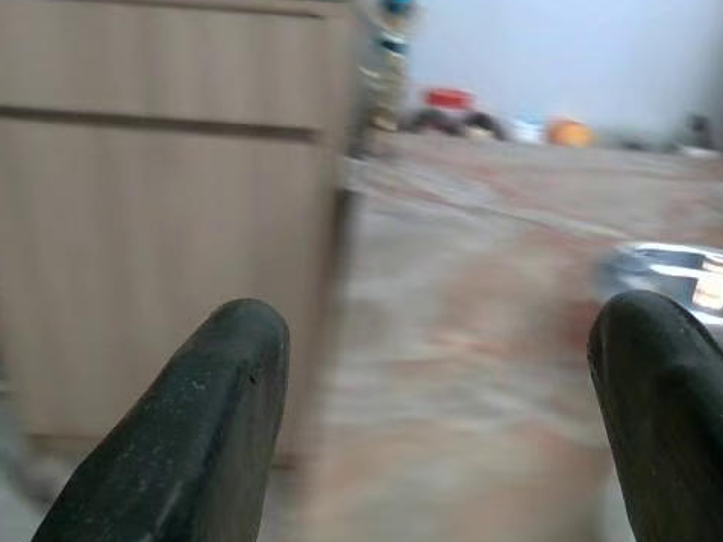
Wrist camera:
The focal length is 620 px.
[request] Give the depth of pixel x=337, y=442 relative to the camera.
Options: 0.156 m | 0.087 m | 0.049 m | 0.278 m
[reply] 0.278 m
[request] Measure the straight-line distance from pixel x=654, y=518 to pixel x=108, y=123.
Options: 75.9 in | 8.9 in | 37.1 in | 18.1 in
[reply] 37.1 in
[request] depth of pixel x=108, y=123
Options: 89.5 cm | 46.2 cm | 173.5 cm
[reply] 89.5 cm
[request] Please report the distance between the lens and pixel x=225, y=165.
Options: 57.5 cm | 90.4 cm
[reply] 90.4 cm
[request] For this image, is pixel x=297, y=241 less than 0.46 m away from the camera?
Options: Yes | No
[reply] No
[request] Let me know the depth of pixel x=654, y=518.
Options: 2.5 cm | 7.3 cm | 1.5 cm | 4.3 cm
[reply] 7.3 cm
